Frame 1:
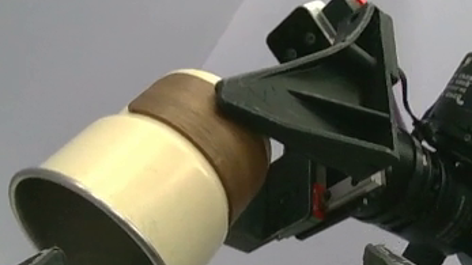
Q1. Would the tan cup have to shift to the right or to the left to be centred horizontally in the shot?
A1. Right

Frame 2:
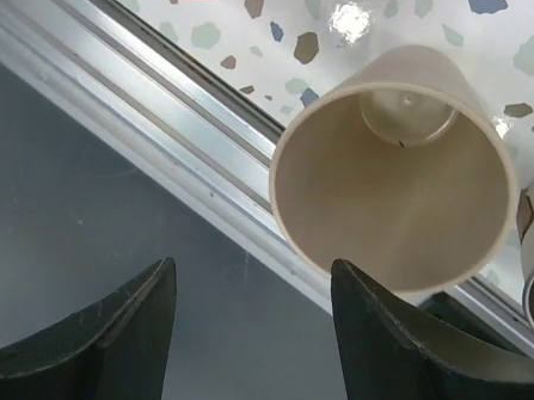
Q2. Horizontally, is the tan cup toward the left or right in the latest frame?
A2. Right

